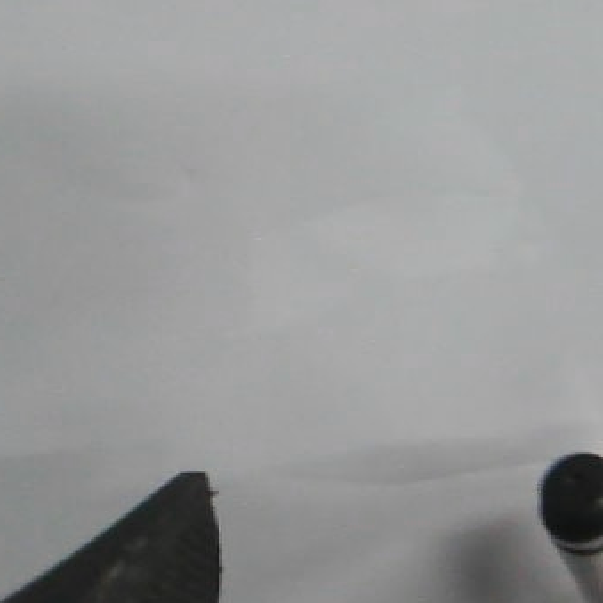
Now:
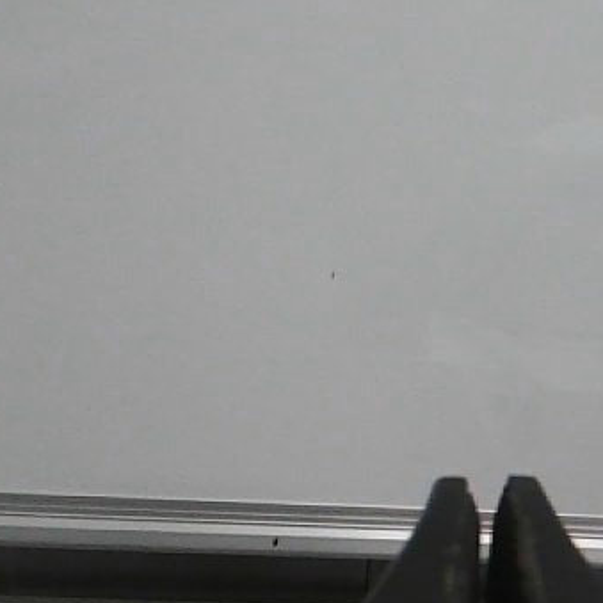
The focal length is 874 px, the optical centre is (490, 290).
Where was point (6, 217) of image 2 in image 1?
out of view
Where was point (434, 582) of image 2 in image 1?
on the gripper
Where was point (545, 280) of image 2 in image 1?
out of view
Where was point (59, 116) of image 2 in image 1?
out of view
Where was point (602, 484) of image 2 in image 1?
out of view
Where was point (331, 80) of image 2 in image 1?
out of view
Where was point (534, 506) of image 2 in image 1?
on the gripper
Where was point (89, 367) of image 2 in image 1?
out of view
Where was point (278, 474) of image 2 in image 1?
out of view
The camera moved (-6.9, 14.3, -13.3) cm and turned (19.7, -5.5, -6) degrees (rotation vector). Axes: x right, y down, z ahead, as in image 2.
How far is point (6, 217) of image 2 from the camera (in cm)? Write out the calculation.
Match in image 1: out of view, so can't triangulate
Depth by eye ~ 26.1 cm
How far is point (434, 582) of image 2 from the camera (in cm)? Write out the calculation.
Match in image 1: it moves with the camera, so can't triangulate
Depth by eye ~ 8.4 cm
